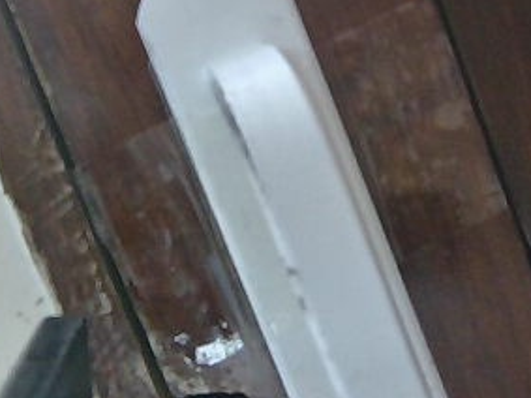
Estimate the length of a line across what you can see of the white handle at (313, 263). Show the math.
Actual span: about 3.0 cm
Edge pixels: (244, 290), (385, 235)
Apparent span = sqrt((385 - 244)^2 + (290 - 235)^2) = 151 px
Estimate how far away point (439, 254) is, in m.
0.182
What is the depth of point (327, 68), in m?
0.176
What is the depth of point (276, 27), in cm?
16.9
